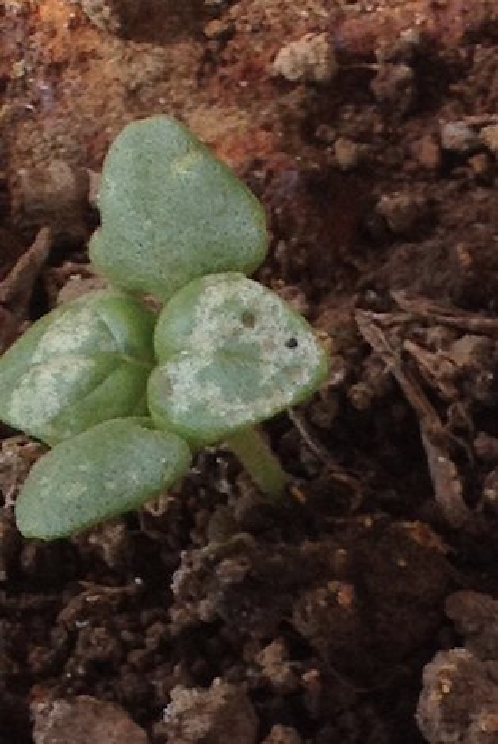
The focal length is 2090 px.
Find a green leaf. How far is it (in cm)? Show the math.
Location: (172, 211)
Edges: (110, 149), (245, 273)
Apparent span = √((245 - 110)² + (273 - 149)²) = 183 px
Physical span ≈ 1.4 cm
Distance = focal length × physical span / apparent span = 2090 × 1.4 / 183 = 16.0 cm
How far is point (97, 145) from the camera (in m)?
0.200
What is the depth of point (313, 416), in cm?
17.8
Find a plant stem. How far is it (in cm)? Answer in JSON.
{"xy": [259, 462], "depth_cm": 16.7}
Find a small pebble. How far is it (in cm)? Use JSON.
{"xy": [306, 61], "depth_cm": 19.7}
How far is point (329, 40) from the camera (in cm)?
19.9
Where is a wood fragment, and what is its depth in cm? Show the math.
Location: (427, 425)
Edges: (368, 313), (467, 522)
Apparent span = √((467 - 368)² + (522 - 313)²) = 231 px
Physical span ≈ 1.9 cm
Distance = focal length × physical span / apparent span = 2090 × 1.9 / 231 = 17.2 cm
